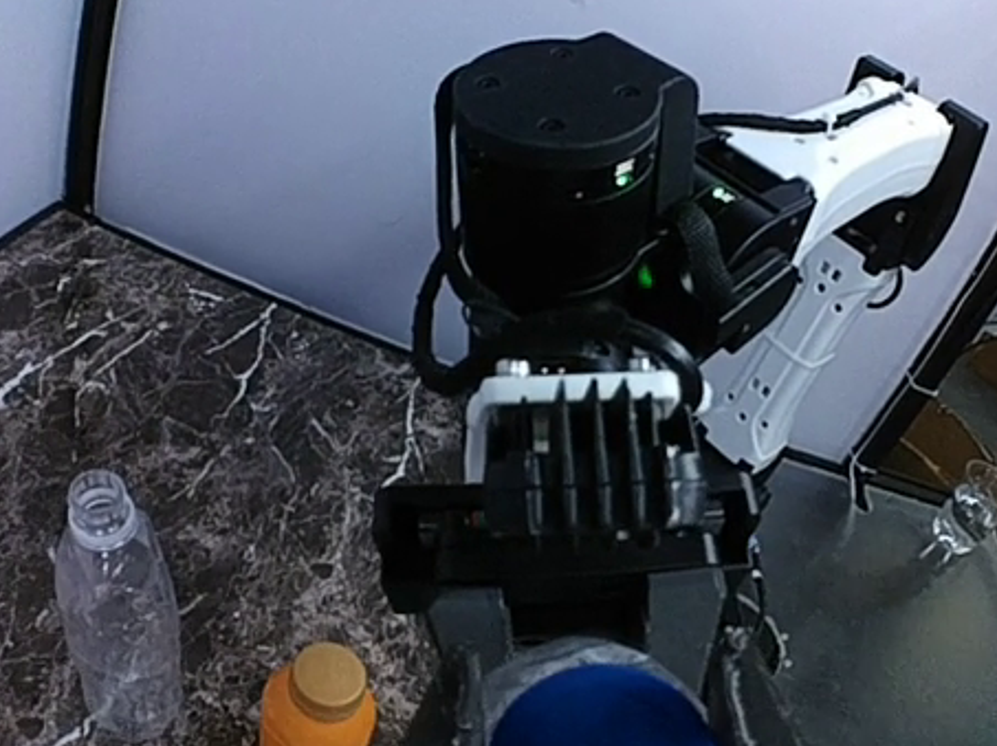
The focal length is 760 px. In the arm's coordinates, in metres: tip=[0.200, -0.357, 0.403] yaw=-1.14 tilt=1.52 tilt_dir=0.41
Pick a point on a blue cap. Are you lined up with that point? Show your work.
Blue cap: at (599, 731)
Spot straight below the gripper: (603, 674)
Gap right in the image ≈ -0.002 m
Gap up in the image ≈ -0.012 m
Image right, in the arm's axes = (cos(yaw), sin(yaw)) = (cos(-1.14), sin(-1.14)) = (0.418, -0.909)
Image up, in the arm's axes = (-sin(yaw), cos(yaw)) = (0.909, 0.418)
Move = gap right × image right + gap up × image up = -0.002 × (0.418, -0.909) + (-0.012) × (0.909, 0.418) = (-0.012, -0.003) m
Target = tip + move = (0.200, -0.357) + (-0.012, -0.003) = (0.188, -0.360) m
Length of the move = √((-0.012)² + (-0.003)²) = 0.012 m
Lined up (within 0.02 m)? 0.012 < 0.02, so yes
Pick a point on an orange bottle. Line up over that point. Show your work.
Orange bottle: at (318, 705)
Spot straight below the gripper: (603, 674)
Gap right in the image ≈ -0.039 m
Gap up in the image ≈ 0.126 m (measured in the arm's xy plane; from this camera angle, the point appears below the landing spot)
Image right, in the arm's axes = (cos(yaw), sin(yaw)) = (cos(-1.14), sin(-1.14)) = (0.418, -0.909)
Image up, in the arm's axes = (-sin(yaw), cos(yaw)) = (0.909, 0.418)
Move = gap right × image right + gap up × image up = -0.039 × (0.418, -0.909) + 0.126 × (0.909, 0.418) = (0.098, 0.088) m
Target = tip + move = (0.200, -0.357) + (0.098, 0.088) = (0.298, -0.269) m
Length of the move = √(0.098² + 0.088²) = 0.132 m
Lined up before moving (within 0.02 m)? 0.132 ≥ 0.02, so no
